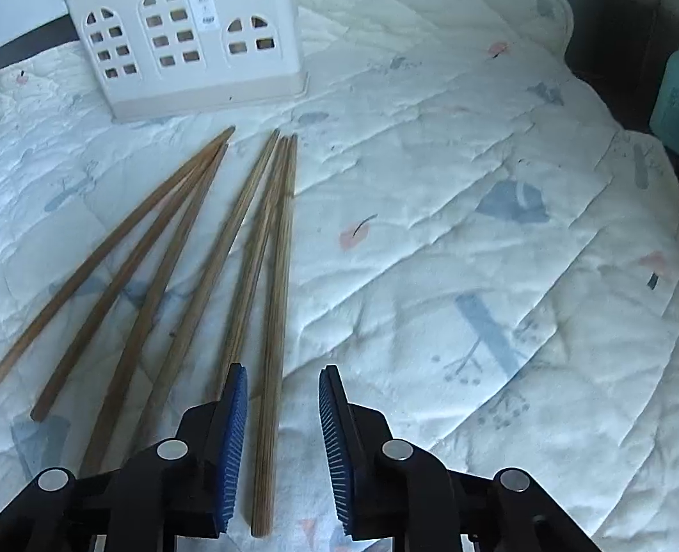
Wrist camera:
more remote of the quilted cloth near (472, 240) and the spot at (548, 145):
the spot at (548, 145)
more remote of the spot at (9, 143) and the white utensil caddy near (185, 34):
the spot at (9, 143)
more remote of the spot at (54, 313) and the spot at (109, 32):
the spot at (109, 32)
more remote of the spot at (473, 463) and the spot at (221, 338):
the spot at (221, 338)
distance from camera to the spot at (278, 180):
22.9cm
